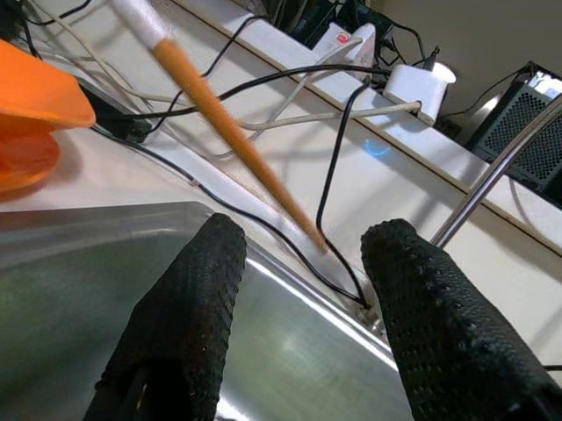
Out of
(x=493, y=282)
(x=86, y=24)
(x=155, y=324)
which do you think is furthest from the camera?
(x=86, y=24)

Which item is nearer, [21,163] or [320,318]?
[21,163]

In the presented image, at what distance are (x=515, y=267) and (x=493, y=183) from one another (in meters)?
0.132

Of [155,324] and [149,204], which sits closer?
[155,324]

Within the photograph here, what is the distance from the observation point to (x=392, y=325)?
78mm

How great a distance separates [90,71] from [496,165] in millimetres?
577

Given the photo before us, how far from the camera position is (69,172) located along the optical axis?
0.306 metres

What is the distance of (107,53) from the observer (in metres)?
0.543

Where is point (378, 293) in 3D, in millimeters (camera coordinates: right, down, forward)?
(25, 22, 90)

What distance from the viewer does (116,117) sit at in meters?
0.472

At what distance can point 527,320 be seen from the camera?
0.434 m

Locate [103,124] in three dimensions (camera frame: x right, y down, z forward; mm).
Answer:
(-241, -111, 478)

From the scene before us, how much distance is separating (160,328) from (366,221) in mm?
434

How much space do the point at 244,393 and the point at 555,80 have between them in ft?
1.969

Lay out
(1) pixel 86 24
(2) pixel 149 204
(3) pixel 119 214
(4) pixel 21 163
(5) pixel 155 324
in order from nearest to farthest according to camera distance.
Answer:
1. (5) pixel 155 324
2. (4) pixel 21 163
3. (3) pixel 119 214
4. (2) pixel 149 204
5. (1) pixel 86 24

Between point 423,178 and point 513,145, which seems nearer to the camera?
point 513,145

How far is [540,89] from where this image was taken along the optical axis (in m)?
0.503

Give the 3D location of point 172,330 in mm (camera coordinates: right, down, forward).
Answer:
(-19, 22, 61)

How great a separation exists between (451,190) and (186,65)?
423 mm

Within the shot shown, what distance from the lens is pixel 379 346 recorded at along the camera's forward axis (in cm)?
38.4

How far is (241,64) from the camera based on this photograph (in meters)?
0.496

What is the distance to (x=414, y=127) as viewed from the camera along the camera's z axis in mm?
425

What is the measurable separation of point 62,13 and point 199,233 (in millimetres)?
644
